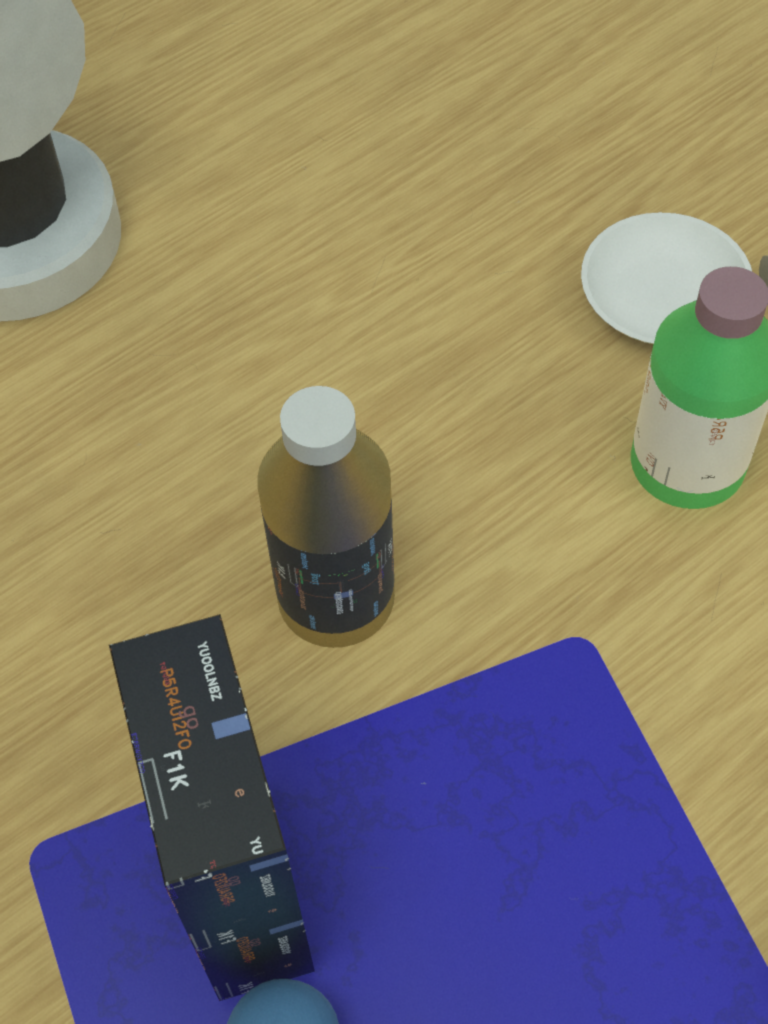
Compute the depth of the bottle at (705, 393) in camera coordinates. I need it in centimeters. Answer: 67.8
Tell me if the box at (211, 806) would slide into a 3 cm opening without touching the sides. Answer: no
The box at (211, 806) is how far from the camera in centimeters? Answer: 51.4
